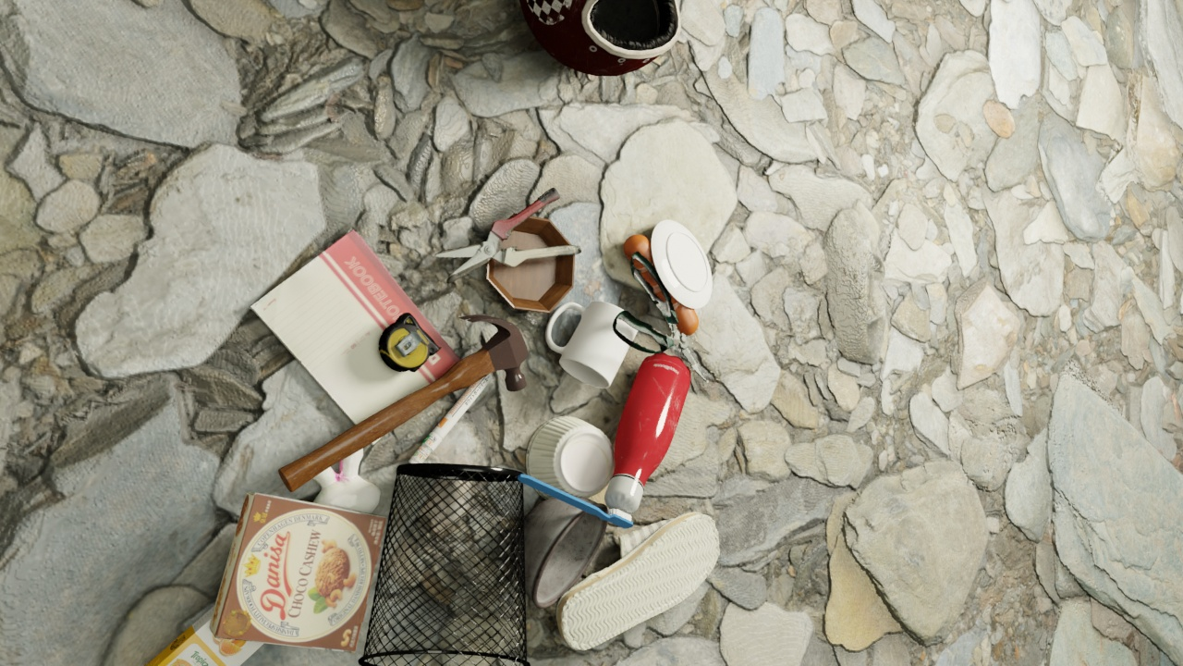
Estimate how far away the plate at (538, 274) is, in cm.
110.2
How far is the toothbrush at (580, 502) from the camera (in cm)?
97.8
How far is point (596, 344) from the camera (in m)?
1.078
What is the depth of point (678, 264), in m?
1.196
